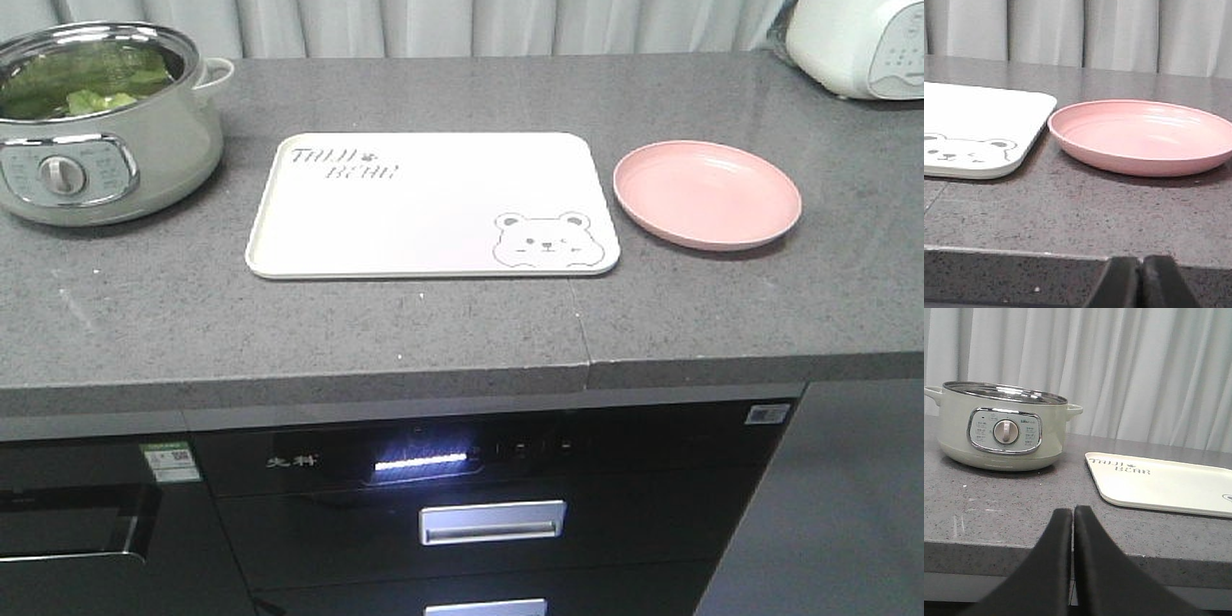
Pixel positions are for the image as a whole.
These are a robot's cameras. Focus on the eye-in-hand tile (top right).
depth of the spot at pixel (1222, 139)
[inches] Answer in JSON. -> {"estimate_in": 23.5}
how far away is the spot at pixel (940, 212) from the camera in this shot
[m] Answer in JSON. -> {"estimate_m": 0.457}
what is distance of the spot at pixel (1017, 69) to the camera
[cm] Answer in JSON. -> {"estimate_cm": 95.1}
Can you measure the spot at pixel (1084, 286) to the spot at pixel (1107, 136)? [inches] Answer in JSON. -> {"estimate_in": 9.5}
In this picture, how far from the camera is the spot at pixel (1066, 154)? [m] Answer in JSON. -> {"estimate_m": 0.582}
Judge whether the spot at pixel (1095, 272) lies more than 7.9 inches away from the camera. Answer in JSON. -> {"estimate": true}
